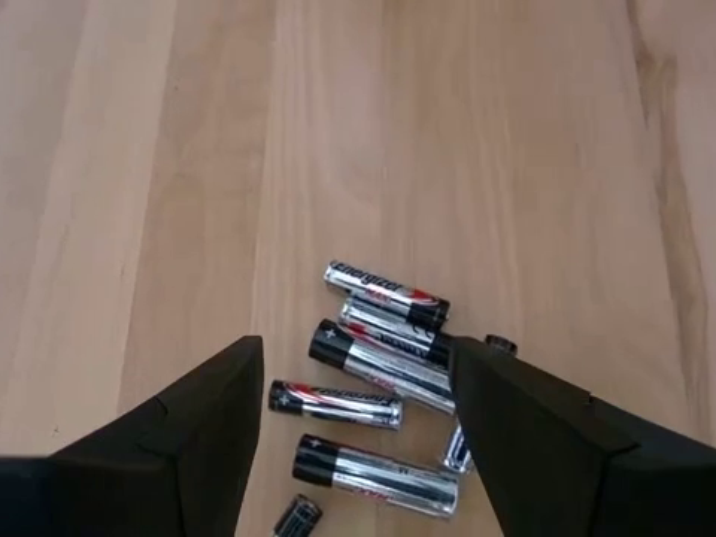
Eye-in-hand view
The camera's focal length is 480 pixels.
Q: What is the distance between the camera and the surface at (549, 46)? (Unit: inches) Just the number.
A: 7.7
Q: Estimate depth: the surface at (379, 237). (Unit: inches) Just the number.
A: 7.0
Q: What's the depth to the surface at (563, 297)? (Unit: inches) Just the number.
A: 6.5
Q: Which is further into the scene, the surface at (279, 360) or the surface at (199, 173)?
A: surface at (199, 173)
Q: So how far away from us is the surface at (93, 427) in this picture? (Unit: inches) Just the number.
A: 6.5
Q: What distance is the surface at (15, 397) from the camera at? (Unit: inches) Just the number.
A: 6.7
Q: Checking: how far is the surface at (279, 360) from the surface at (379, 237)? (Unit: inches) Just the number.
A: 2.2
